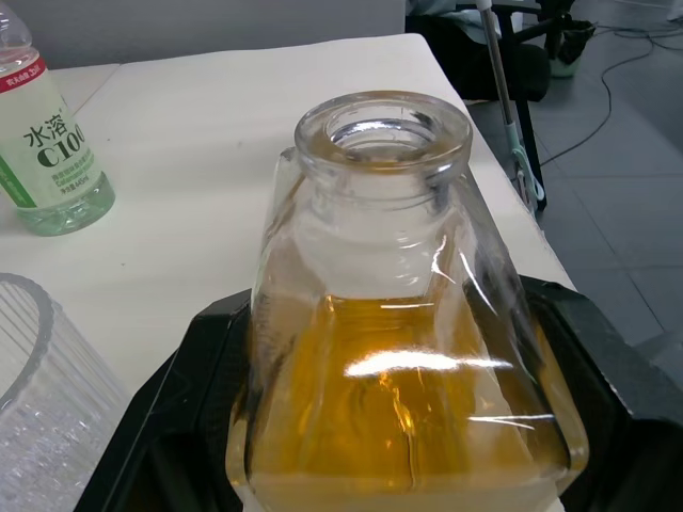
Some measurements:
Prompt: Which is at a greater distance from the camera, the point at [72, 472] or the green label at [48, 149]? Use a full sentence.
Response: Between the point at [72, 472] and the green label at [48, 149], the more distant from the lens is the green label at [48, 149].

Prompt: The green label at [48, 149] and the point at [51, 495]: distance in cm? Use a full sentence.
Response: The vector from the green label at [48, 149] to the point at [51, 495] has a length of 22.3 cm.

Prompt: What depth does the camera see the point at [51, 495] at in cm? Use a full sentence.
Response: The point at [51, 495] appears at a camera distance of 10.9 cm.

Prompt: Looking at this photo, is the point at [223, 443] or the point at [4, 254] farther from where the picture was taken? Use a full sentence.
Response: Of the point at [223, 443] and the point at [4, 254], the more distant from the viewpoint is the point at [4, 254].

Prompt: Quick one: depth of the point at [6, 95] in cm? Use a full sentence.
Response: The point at [6, 95] appears at a camera distance of 23.5 cm.

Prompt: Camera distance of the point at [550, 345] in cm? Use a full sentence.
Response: The distance between the lens and the point at [550, 345] is 7.0 cm.

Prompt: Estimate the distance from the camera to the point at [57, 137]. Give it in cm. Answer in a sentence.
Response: The camera's distance to the point at [57, 137] comes out to 26.1 cm.

